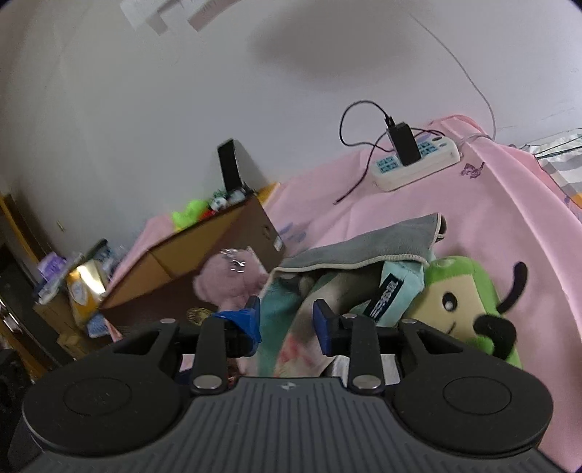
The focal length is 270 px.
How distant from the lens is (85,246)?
4.641ft

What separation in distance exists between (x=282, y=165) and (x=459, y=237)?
2.030 ft

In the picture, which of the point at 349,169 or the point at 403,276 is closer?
the point at 403,276

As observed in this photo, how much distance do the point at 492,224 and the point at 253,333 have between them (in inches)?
11.38

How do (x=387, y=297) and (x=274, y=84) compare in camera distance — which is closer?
(x=387, y=297)

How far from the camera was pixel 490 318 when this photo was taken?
0.351 feet

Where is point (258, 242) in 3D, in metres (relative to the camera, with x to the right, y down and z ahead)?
(-0.047, 0.010, 0.398)

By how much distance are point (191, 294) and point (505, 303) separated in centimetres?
29.2

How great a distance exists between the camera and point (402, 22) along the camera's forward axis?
0.479 m

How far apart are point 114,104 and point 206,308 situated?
97.0cm

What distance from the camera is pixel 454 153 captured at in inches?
15.14

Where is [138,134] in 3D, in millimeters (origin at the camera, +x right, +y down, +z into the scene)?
(-573, -379, 857)

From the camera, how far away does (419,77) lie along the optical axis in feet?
1.823

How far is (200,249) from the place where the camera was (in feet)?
1.709

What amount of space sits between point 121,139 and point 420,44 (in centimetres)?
107.6

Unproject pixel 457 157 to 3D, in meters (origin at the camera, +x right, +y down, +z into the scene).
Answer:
(0.284, -0.133, 0.387)

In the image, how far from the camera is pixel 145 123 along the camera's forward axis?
821 millimetres

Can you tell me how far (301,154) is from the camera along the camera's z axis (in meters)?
0.770

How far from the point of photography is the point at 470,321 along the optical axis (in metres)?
0.119

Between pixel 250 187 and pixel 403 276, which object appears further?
pixel 250 187

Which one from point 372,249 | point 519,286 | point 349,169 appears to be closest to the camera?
point 519,286

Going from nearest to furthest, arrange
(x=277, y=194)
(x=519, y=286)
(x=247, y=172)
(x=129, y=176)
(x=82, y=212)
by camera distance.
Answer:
(x=519, y=286), (x=277, y=194), (x=247, y=172), (x=129, y=176), (x=82, y=212)

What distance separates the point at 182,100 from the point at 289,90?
355 millimetres
